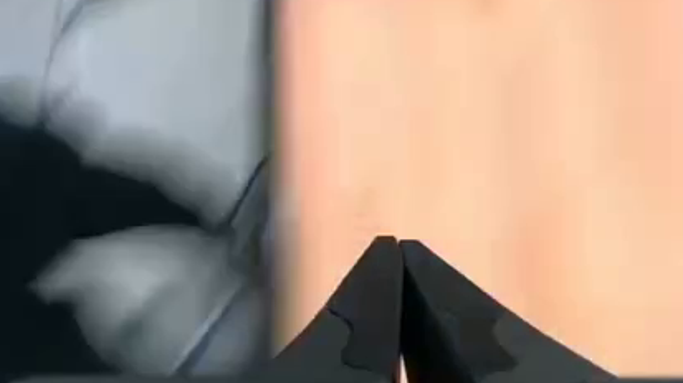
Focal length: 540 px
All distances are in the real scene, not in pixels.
[request] Work out how far pixel 632,0 is from pixel 263,68.
[reply] I get 34.4 cm.
[request] Looking at this photo, is pixel 632,0 or pixel 305,127 farther from where the picture was taken?
[reply] Pixel 305,127, by depth.
[request] Give me the depth of pixel 465,132.
[reply] The camera is 43.1 cm from pixel 465,132.
[request] From this vantage point, how far off is pixel 667,357?
[reply] The camera is 33.0 cm from pixel 667,357.
[request] Need depth of pixel 263,68 from the camera.
[reply] Its depth is about 55.6 cm.
[request] Tell me if pixel 592,217 is beyond 60 cm from the camera.
[reply] Nope.
[request] Report the depth value at pixel 523,121.
[reply] Close to 41.1 cm.
